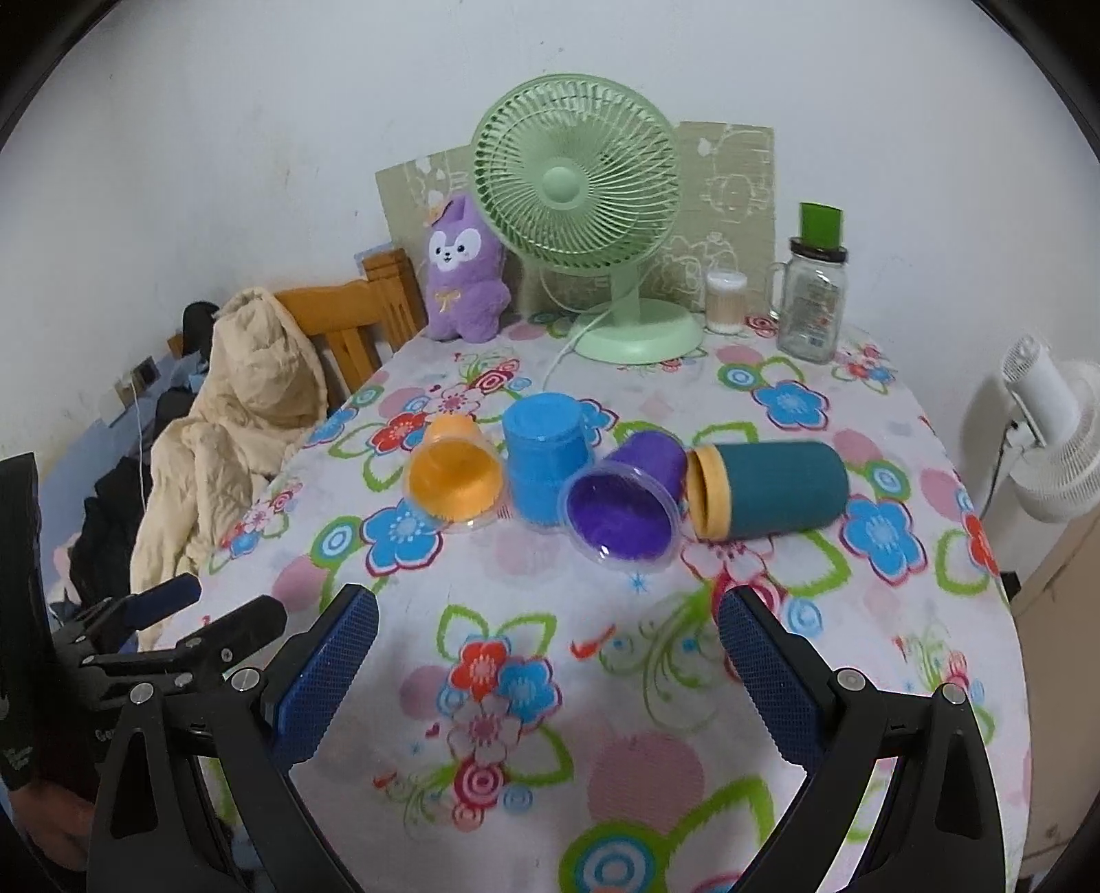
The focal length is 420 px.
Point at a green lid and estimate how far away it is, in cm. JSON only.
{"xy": [823, 221], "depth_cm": 32.5}
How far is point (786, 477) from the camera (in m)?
0.240
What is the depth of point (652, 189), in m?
0.310
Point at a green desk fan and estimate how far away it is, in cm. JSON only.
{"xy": [575, 159], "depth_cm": 30.0}
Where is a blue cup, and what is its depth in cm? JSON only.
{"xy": [544, 426], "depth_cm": 26.5}
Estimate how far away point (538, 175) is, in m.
0.317
